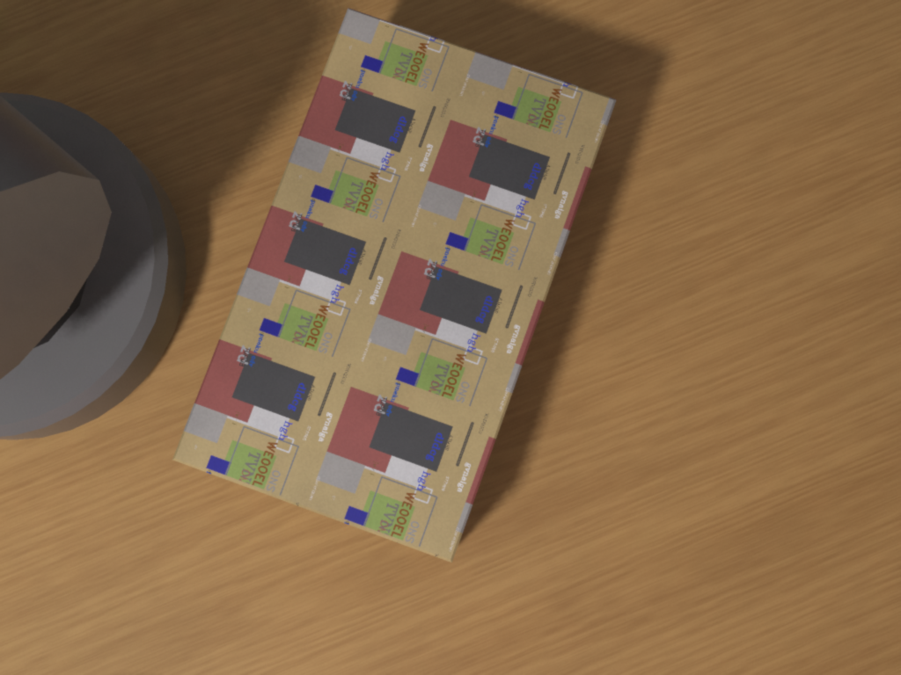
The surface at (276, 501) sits 42.6 centimeters from the camera.
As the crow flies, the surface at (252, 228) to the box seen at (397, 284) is 9.0 centimeters.
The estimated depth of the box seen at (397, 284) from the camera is 37.8 centimeters.
